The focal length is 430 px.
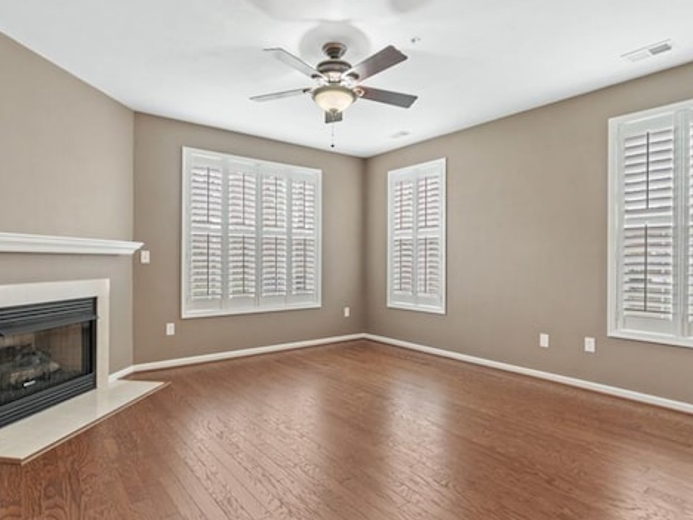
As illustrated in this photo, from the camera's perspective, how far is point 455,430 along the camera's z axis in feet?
10.2

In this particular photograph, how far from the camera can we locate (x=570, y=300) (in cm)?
423

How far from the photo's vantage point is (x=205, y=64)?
3.46 metres

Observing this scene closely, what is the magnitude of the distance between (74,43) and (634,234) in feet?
15.4

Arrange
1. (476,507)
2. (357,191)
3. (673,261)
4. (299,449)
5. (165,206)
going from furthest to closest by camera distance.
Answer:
(357,191) > (165,206) > (673,261) > (299,449) > (476,507)

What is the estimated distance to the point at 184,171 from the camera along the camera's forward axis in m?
4.84

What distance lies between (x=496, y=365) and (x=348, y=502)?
3.16 m

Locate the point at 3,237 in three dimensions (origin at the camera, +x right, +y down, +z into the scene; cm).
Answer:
(-226, -15, 283)

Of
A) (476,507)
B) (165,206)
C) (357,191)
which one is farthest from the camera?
(357,191)

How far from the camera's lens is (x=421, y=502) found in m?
2.16

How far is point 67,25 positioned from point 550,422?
4403mm

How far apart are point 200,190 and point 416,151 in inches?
112

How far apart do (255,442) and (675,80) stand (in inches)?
168

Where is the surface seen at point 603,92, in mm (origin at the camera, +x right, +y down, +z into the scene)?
(2344, -1528, 3993)

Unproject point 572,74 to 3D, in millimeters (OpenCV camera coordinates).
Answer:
(1916, -1572, 3710)

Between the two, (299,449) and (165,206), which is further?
(165,206)

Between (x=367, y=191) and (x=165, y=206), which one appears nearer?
(x=165, y=206)

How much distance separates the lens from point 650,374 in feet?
12.1

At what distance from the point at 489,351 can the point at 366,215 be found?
273 cm

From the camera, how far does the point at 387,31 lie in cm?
297

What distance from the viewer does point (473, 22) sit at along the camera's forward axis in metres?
2.88

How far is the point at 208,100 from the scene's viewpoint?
4.21 m

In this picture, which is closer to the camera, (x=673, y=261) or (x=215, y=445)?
(x=215, y=445)
